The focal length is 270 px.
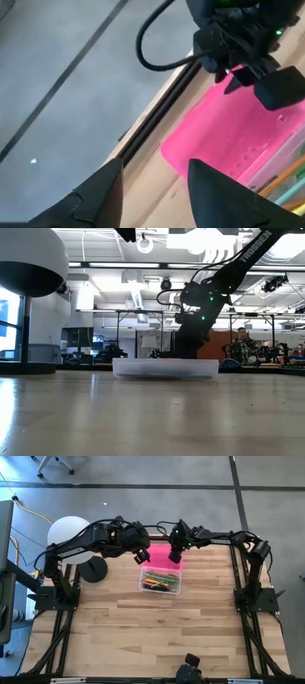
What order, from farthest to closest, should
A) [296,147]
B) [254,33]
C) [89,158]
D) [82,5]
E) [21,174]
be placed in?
[82,5] → [21,174] → [89,158] → [296,147] → [254,33]

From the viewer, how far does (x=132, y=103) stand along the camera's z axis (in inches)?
65.50

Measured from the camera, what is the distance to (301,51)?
47.2cm

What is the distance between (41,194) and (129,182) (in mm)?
1386

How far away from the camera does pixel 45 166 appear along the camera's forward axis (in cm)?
172.8

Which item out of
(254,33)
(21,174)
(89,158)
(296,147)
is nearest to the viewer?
(254,33)

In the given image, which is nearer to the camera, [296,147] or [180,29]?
[296,147]

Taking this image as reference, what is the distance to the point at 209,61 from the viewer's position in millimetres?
322

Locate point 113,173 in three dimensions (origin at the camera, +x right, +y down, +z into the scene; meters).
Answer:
(-0.013, 0.020, 0.088)

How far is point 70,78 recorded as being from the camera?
6.508 feet

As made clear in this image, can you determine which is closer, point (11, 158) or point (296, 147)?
point (296, 147)

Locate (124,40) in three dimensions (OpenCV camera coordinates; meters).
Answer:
(-0.204, -0.526, 1.927)

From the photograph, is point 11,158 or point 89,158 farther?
point 11,158

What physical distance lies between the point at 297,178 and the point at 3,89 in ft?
7.911

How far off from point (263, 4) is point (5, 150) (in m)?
2.095

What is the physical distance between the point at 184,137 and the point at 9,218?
1.668 meters

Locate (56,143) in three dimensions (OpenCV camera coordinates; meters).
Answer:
(-0.661, 0.200, 1.779)

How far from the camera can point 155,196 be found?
0.461 meters

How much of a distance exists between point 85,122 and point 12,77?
1.010m

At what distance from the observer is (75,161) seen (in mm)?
1649

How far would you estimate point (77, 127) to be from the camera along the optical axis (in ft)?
5.790

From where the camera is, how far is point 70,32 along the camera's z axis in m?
2.209

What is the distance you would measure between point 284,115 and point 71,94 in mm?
1685
